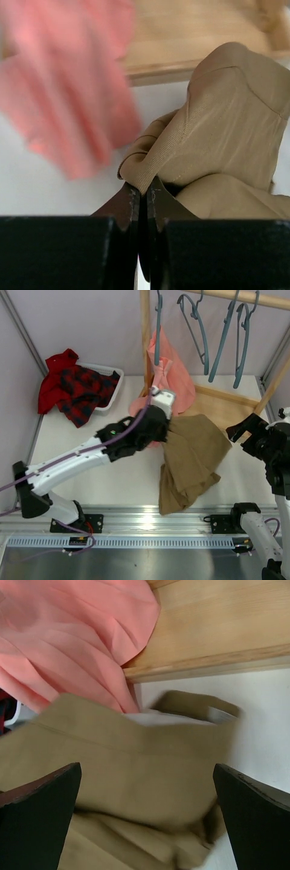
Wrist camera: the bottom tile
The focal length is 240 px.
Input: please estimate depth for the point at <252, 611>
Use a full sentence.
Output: By my estimate, the point at <252, 611> is 41.0 centimetres from the camera.
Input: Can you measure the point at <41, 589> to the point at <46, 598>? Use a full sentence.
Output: From the point at <41, 589> to the point at <46, 598> it is 1.6 centimetres.
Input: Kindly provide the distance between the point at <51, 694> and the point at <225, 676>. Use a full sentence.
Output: The estimated distance from the point at <225, 676> to the point at <51, 694> is 31.2 centimetres.
